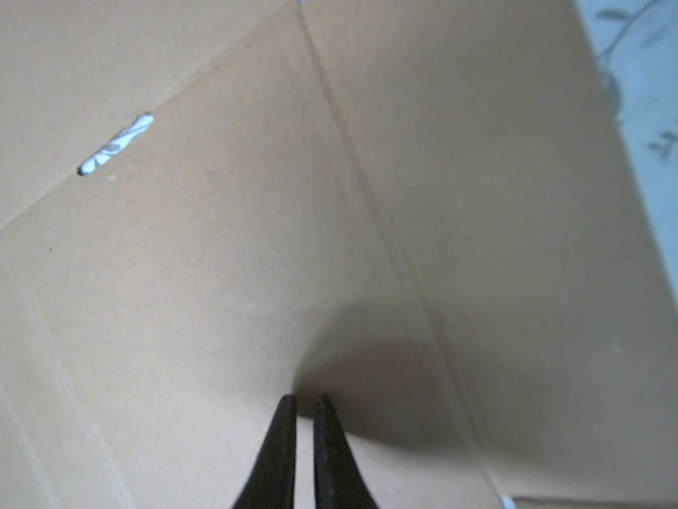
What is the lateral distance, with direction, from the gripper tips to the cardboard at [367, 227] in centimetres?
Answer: From here, 1.7 cm right.
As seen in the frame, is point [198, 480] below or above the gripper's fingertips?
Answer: In the frame, point [198, 480] is below the gripper's fingertips.
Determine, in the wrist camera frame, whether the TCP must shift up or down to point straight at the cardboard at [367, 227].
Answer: Shift up, then it points at the cardboard at [367, 227].
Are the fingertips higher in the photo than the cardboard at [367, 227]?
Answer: No.
